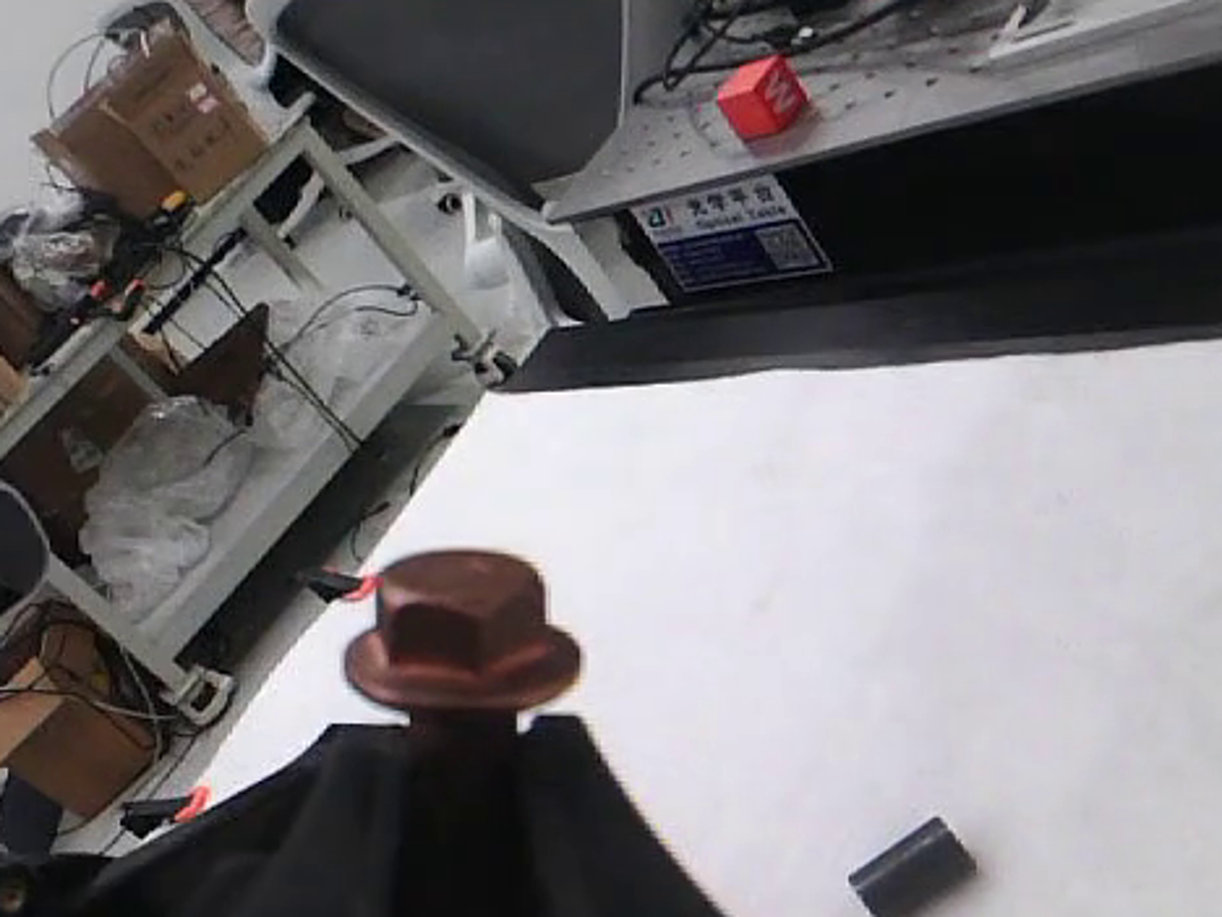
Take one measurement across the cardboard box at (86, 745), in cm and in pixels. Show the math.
Physical span: about 32.0 cm
Endpoints: (11, 681), (130, 783)
Span in the image = sqrt((130 - 11)^2 + (783 - 681)^2) = 157 px
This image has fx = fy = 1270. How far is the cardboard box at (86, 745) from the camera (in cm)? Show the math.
Distance = focal length * physical span / span in the image = 1270 * 32.0 / 157 = 258.9 cm
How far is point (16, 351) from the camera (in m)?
2.427
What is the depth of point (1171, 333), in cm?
50.4
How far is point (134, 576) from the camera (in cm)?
282.7
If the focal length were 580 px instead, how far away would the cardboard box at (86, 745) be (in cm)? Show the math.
Distance = focal length * physical span / span in the image = 580 * 32.0 / 157 = 118.2 cm
